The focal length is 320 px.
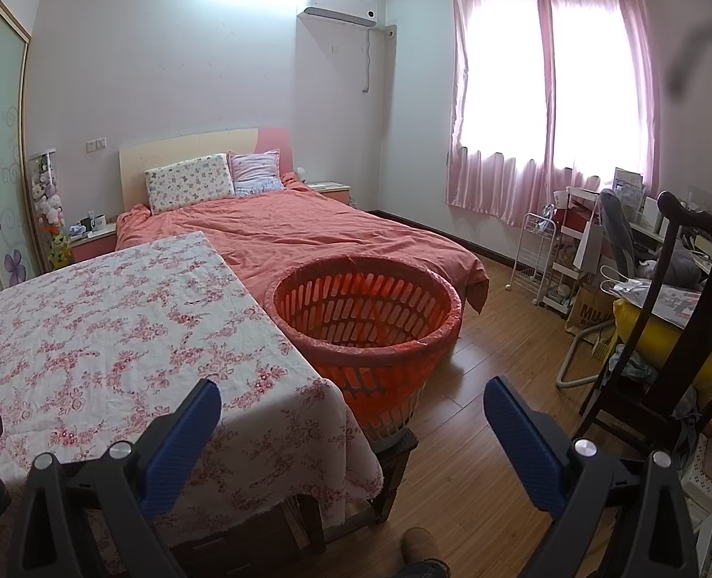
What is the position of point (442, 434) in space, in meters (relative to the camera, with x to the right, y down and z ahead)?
(0.310, 0.523, 1.040)

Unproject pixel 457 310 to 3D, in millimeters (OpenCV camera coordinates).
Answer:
(135, 29, 414)

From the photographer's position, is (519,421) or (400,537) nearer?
(519,421)

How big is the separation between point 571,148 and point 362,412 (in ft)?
7.573

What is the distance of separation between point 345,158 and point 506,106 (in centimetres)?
170.3

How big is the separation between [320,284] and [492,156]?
2350 mm

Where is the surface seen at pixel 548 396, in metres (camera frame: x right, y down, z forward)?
(0.847, 0.467, 1.169)

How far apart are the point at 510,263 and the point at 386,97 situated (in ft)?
7.197

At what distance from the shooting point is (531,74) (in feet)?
5.711

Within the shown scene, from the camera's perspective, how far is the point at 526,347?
4.907 feet

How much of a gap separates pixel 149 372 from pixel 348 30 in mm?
3542

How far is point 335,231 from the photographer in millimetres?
1553

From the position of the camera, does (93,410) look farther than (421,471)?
No

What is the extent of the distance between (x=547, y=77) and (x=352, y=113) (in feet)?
6.493

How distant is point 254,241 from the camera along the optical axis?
1.417 m

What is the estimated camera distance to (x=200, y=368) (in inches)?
11.16

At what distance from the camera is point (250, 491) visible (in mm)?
263

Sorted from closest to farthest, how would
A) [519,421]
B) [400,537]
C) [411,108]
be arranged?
[519,421] < [400,537] < [411,108]

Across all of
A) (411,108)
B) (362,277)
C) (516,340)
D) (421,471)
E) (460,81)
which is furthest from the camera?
(411,108)

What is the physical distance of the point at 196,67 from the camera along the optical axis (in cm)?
192.4

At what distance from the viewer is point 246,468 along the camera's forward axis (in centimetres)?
25.1

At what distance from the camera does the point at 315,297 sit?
0.563m

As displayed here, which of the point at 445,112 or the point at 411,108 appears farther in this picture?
the point at 411,108
